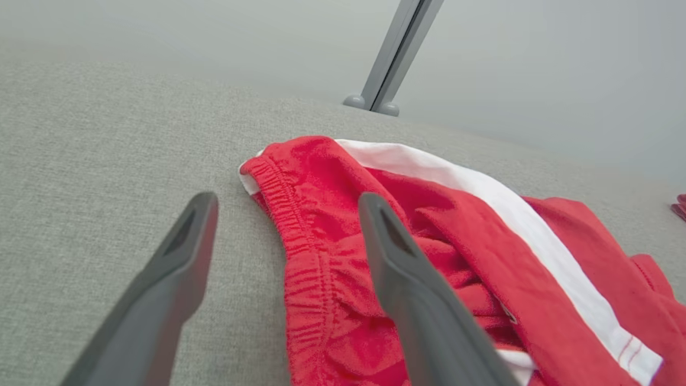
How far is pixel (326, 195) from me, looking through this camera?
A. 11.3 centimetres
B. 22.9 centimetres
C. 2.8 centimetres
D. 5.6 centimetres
B.
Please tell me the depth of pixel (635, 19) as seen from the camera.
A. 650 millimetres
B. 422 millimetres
A.
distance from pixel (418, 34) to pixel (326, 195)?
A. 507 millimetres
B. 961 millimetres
A.
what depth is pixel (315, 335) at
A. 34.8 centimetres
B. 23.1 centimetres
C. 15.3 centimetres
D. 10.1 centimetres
C.
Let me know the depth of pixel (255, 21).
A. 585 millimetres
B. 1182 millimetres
A.
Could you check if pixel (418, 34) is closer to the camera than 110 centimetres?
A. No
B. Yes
B.
